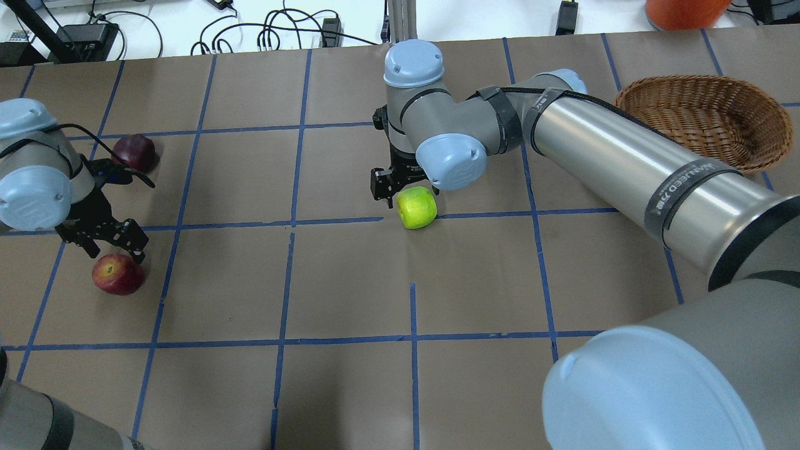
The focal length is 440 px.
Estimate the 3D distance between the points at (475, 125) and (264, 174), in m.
0.579
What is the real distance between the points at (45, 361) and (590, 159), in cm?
97.1
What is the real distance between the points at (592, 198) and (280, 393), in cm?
69.7
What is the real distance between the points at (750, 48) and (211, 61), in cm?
129.5
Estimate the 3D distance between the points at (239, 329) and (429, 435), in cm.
38.7
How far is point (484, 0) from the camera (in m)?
1.231
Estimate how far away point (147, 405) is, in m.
0.765
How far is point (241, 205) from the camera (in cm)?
91.6
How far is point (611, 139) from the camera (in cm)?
40.6
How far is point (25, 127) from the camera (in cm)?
58.4
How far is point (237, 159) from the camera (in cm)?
96.9
